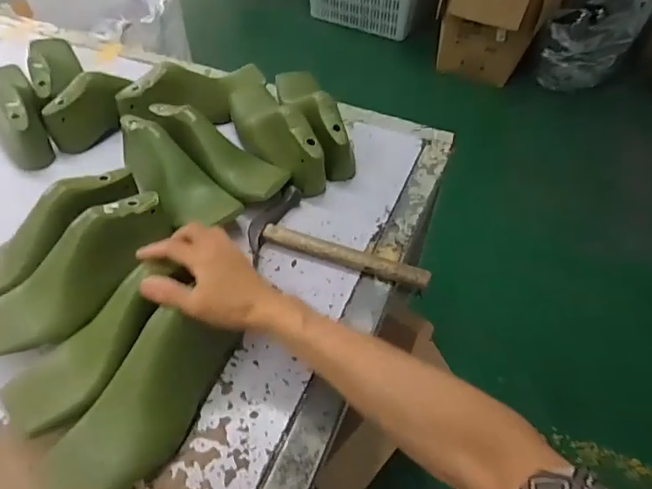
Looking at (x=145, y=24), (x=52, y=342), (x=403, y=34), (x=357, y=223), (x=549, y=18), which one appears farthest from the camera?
(x=403, y=34)

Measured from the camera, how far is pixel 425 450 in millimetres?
364

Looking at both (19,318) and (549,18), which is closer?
(19,318)

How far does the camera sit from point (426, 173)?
28.43 inches

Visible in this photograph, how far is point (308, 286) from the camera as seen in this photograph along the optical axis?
0.58 metres

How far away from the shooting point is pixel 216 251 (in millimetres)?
476

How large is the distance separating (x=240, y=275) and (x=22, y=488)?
0.26 meters

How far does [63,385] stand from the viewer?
17.30 inches

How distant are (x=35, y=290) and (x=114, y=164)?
0.29 metres

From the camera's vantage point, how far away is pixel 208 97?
765 millimetres

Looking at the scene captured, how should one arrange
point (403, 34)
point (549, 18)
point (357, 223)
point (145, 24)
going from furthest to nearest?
point (403, 34) → point (549, 18) → point (145, 24) → point (357, 223)

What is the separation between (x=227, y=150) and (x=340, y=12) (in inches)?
92.56

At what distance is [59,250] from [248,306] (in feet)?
0.72

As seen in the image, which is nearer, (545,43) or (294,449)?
(294,449)

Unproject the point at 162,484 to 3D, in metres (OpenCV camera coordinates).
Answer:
(-0.146, 0.213, 0.429)

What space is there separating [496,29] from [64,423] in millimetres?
2360

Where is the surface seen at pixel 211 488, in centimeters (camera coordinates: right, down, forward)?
(-10.1, 21.5, 42.4)

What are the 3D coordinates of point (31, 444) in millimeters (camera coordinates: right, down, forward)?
(-252, 171, 411)

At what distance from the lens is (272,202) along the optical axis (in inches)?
24.88

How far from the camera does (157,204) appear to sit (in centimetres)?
57.0

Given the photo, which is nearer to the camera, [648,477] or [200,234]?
[200,234]

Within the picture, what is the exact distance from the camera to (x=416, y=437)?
36.5 centimetres

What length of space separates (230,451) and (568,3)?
249.6 centimetres
